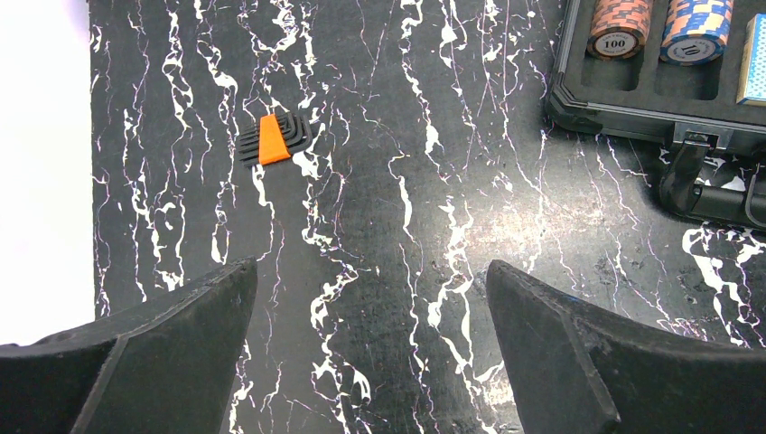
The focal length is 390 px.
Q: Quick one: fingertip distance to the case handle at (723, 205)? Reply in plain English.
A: The fingertips are 304 mm from the case handle at (723, 205).
